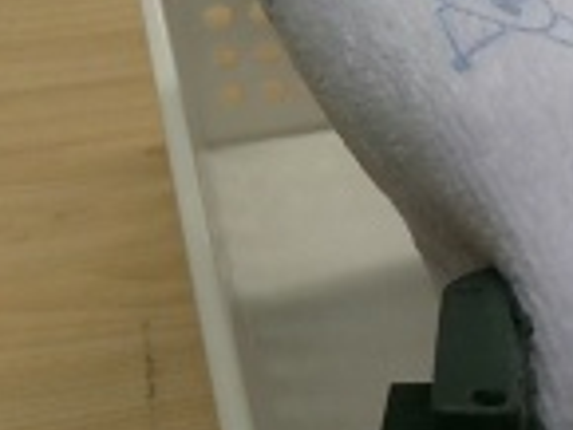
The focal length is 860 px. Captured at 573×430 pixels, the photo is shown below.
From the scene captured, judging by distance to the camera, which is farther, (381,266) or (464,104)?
(381,266)

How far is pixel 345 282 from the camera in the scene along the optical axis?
0.950 ft

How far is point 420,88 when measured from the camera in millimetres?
96

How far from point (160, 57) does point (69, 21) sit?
6.91 inches

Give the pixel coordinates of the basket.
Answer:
(215, 211)

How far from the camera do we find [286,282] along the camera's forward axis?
29.1 cm

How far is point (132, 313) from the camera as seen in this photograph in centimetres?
28.8

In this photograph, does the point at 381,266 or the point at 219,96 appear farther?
the point at 219,96

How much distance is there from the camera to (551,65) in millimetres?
98

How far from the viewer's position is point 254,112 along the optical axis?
1.087 ft

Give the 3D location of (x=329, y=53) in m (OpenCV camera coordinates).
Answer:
(0.006, -0.019, 0.105)

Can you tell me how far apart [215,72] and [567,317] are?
0.242 m

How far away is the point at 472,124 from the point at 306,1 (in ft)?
0.096

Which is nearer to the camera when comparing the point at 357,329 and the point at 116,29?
the point at 357,329

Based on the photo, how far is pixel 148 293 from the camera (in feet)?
0.960

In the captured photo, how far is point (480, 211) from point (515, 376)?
2.3cm

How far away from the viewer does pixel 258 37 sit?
0.314m

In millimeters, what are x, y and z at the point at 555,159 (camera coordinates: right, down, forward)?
(30, -6, 93)
